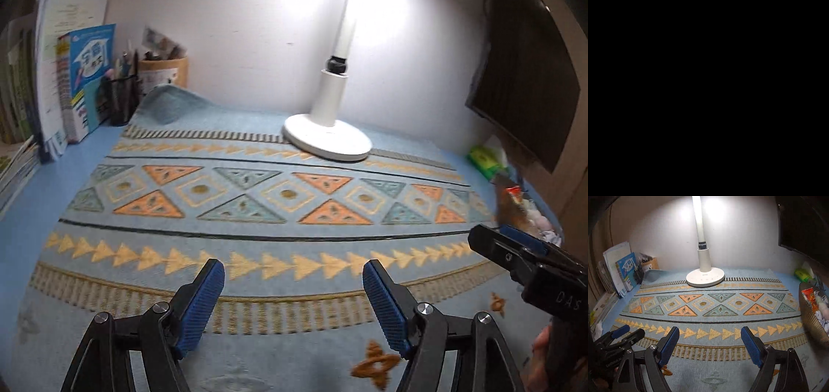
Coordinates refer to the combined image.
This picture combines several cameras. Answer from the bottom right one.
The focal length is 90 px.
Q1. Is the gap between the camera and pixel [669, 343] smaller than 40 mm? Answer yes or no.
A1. No.

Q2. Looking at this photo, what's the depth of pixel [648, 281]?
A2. 402 mm.

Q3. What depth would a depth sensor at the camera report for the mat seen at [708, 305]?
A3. 249 mm.

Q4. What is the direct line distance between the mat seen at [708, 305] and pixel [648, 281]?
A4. 372 mm.

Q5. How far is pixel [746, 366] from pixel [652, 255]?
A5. 595 mm.

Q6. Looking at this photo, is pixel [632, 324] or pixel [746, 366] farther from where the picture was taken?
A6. Pixel [632, 324].

